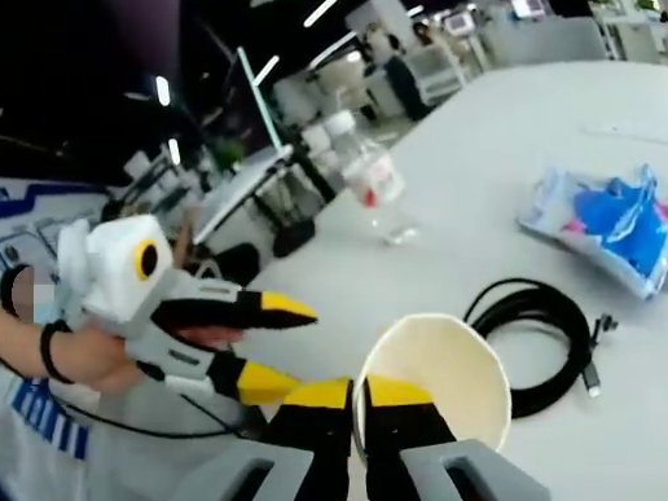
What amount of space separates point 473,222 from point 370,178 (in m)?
0.131

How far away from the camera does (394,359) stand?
0.110 meters

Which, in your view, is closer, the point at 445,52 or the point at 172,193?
the point at 445,52

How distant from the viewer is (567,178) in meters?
0.219

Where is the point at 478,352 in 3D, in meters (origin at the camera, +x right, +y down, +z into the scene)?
(0.067, 0.048, 0.109)

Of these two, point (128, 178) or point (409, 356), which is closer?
point (409, 356)

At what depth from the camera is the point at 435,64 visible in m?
2.014

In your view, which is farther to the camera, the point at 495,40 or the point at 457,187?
the point at 495,40

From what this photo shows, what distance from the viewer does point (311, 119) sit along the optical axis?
428.1 centimetres

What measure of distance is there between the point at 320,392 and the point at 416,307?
0.189 meters

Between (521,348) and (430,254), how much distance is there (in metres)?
0.157

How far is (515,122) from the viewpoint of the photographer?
15.66 inches

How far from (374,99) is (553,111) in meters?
3.965

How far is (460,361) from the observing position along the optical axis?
110 mm

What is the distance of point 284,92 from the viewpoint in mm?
4156

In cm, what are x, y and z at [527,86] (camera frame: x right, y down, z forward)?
(50.6, -44.3, 49.4)

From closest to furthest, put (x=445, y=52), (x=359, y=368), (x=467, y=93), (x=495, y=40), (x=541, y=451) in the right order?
(x=541, y=451), (x=359, y=368), (x=467, y=93), (x=445, y=52), (x=495, y=40)

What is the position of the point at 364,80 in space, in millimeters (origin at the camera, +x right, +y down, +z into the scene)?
(440, -2634, 3657)

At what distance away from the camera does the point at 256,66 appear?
4020mm

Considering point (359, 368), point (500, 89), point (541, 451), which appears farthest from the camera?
point (500, 89)

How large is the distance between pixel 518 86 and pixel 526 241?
624 millimetres

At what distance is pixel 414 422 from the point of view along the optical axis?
0.215 ft

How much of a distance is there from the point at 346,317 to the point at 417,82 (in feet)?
8.867
